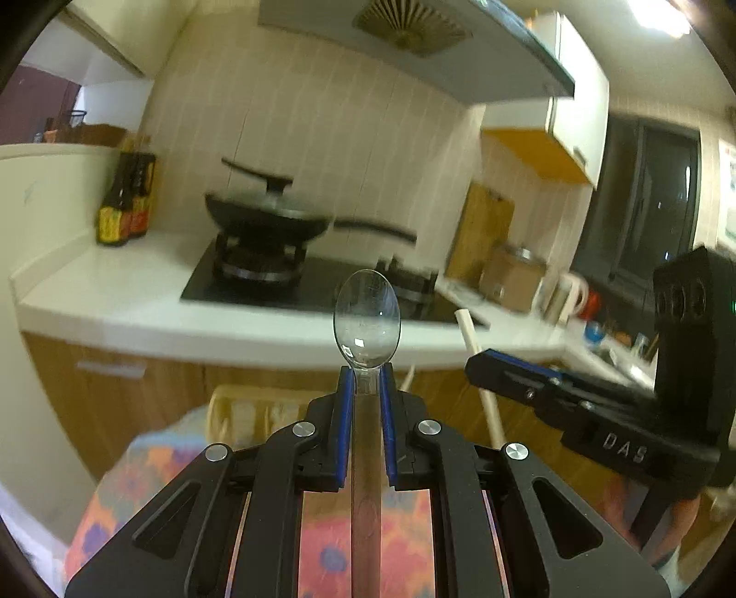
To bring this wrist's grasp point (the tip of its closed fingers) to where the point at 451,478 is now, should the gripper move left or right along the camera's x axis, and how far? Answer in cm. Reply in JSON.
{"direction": "right", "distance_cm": 2.0}

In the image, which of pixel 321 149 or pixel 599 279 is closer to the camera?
pixel 321 149

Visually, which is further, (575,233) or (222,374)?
(575,233)

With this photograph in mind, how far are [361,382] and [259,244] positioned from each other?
1.809ft

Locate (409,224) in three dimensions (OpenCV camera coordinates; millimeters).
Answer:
(163, -321, 1077)

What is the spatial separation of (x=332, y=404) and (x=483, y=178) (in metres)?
1.295

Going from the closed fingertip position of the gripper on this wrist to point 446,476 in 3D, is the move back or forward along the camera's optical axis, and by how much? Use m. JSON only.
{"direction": "back", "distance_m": 0.073}

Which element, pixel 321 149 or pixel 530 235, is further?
pixel 530 235

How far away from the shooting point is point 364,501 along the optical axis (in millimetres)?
99

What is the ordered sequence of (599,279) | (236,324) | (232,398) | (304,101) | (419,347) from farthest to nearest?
(599,279) → (304,101) → (419,347) → (236,324) → (232,398)

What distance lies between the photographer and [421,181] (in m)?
1.015

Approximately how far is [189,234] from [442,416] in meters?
0.945

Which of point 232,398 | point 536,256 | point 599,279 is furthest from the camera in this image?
point 599,279

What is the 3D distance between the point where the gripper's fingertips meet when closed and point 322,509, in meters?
0.227

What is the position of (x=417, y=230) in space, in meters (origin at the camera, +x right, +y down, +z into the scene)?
(0.200, -0.304, 1.102)

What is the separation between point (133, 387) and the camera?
1.114 ft

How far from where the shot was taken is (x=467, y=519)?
1.77 inches

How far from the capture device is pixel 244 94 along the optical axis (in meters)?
0.648

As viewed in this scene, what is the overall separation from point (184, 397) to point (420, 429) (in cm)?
46.8

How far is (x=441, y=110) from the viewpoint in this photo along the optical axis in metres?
0.903

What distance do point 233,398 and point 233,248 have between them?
49.2 centimetres

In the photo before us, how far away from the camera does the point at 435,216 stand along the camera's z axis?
1.106 meters

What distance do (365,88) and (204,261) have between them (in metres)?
0.780

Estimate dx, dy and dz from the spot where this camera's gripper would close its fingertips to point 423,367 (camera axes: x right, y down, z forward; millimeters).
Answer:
(114, 91, 424)

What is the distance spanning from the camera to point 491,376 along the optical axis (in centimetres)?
13.2

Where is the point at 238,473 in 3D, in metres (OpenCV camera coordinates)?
(-0.035, 0.046, 0.062)

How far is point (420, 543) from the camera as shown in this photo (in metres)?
0.254
